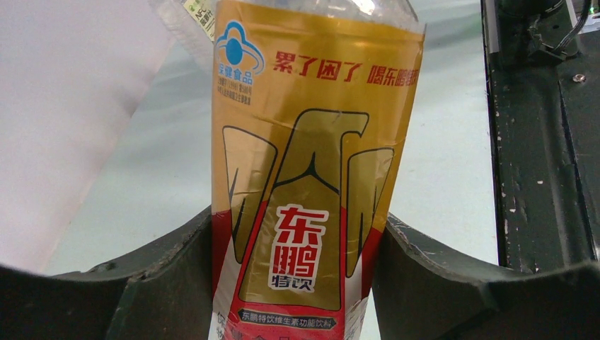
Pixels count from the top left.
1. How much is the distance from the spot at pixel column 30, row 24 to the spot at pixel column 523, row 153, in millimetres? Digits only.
814
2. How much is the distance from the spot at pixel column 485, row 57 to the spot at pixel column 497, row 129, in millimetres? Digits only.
121
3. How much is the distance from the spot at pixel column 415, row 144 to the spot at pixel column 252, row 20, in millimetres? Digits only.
332
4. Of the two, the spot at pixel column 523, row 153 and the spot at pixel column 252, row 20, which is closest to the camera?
spot at pixel column 252, row 20
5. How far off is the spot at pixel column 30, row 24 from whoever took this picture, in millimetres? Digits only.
560
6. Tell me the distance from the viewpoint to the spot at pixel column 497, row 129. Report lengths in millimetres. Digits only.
333
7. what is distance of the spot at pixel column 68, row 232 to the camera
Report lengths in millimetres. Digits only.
573
